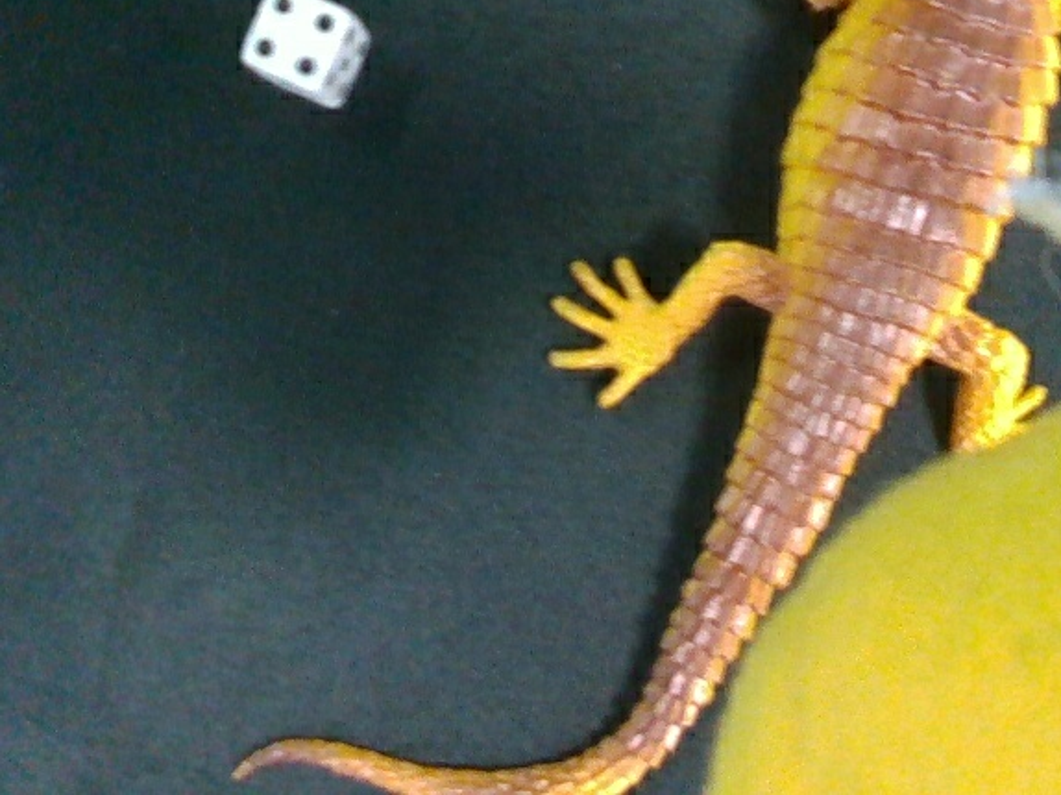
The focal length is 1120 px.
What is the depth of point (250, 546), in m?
0.221
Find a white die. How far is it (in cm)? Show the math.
Position in the image: (305, 45)
Endpoints: (254, 20), (359, 69)
Size in pixels = √((359 − 254)² + (69 − 20)²) = 116 px
Physical size ≈ 2.1 cm
Depth = focal length × physical size ÷ size in pixels = 1120 × 2.1 ÷ 116 = 20.3 cm
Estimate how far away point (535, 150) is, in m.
0.220
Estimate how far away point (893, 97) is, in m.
0.188
